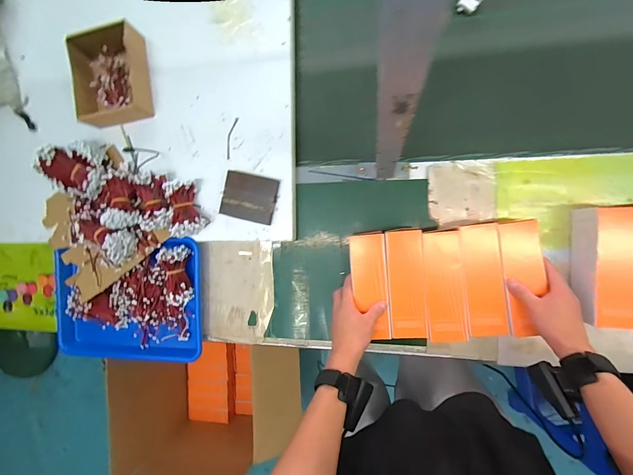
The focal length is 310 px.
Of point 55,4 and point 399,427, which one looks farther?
point 55,4

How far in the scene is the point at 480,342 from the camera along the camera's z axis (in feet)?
1.80

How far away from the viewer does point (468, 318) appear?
0.49 metres

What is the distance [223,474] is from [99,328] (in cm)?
102.6

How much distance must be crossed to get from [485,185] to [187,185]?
52.3cm

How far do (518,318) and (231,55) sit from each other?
2.189ft

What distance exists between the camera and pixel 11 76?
2.094ft

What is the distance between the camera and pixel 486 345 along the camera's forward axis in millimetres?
545

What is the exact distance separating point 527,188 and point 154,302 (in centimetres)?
70.8

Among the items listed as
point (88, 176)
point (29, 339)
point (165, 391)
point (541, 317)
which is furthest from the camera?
point (29, 339)

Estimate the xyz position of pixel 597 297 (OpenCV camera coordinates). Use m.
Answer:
(0.405, 0.086, 0.453)

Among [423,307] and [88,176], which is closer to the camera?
[423,307]

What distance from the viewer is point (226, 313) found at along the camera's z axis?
624mm

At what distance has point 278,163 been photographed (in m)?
0.58

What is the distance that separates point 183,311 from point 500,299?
0.57m

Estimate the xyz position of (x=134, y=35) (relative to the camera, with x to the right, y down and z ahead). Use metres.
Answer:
(-0.334, -0.369, 0.575)

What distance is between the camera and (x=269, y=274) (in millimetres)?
610

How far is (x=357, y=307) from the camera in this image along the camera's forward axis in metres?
0.51

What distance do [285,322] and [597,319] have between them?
496mm

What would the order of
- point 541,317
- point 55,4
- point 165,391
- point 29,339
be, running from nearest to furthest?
point 541,317
point 55,4
point 165,391
point 29,339

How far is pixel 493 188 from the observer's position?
533 mm

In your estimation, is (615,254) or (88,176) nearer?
(615,254)

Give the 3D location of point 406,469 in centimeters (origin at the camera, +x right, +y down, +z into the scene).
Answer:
(10.7, 27.9, 37.8)
